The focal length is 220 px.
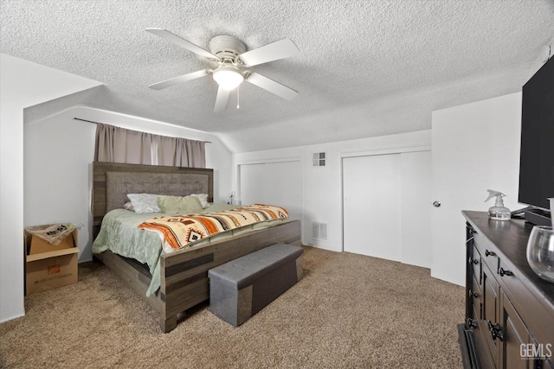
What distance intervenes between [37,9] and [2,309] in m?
2.41

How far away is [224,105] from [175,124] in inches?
94.9

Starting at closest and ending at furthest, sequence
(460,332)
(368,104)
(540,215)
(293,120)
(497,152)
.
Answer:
(540,215), (460,332), (497,152), (368,104), (293,120)

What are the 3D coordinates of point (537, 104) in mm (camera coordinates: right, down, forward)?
(1498, -462, 1251)

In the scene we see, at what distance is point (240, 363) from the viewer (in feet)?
4.94

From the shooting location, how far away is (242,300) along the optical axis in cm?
190

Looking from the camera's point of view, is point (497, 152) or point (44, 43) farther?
point (497, 152)

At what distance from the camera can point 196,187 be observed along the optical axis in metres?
4.54

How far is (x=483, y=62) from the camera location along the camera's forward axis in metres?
1.96

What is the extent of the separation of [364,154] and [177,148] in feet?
11.7

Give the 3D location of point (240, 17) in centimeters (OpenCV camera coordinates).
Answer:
(-24, -110, 144)

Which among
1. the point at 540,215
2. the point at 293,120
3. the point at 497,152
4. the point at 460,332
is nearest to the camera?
the point at 540,215

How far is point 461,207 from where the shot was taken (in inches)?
103

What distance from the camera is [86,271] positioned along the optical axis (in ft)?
9.75

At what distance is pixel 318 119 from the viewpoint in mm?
3654

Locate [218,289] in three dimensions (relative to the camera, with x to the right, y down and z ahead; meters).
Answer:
(-0.53, 0.95, 1.98)

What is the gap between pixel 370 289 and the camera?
2529 millimetres

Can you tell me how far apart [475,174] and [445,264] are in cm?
117

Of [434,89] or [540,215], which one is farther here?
[434,89]

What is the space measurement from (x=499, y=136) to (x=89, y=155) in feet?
17.7

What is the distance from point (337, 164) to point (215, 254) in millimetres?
2810

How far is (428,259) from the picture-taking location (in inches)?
127

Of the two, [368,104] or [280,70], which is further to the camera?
[368,104]
